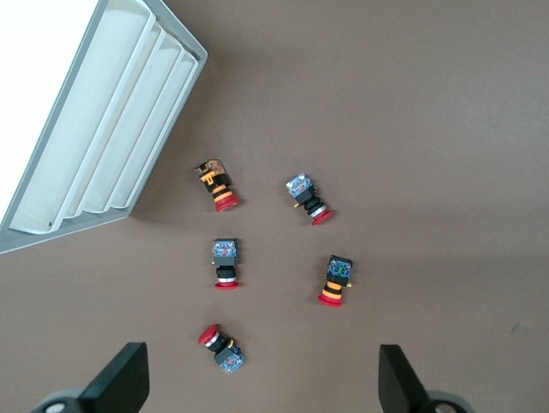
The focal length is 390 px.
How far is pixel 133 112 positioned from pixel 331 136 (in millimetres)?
285

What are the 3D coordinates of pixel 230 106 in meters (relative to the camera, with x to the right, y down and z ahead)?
(-0.068, -0.154, 0.612)

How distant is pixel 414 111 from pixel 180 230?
16.15 inches

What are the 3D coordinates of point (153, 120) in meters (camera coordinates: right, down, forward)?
(-0.170, -0.121, 0.560)

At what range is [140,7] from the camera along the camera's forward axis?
0.395 meters

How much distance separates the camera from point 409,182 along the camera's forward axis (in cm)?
60.3

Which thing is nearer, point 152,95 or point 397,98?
point 152,95

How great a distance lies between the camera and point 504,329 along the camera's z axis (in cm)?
61.3

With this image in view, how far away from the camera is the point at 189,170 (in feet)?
2.057

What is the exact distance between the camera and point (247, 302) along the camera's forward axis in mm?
642

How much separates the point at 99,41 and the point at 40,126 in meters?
0.095

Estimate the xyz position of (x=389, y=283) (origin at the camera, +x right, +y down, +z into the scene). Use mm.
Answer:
(185, 124, 621)

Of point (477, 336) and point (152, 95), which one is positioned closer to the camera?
point (152, 95)

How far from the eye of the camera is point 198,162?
62.5 centimetres

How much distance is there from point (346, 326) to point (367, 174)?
24.9 cm

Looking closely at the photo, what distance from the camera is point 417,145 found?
0.596m

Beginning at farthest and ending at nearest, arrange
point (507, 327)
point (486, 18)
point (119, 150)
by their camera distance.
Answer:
point (507, 327), point (486, 18), point (119, 150)

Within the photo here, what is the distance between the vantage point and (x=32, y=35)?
34.3 centimetres

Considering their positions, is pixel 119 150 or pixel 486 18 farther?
pixel 486 18

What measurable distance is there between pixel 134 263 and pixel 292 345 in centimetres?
29.4

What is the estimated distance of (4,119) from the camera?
35.2 centimetres

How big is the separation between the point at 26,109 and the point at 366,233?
1.529ft

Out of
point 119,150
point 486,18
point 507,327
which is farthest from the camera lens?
point 507,327
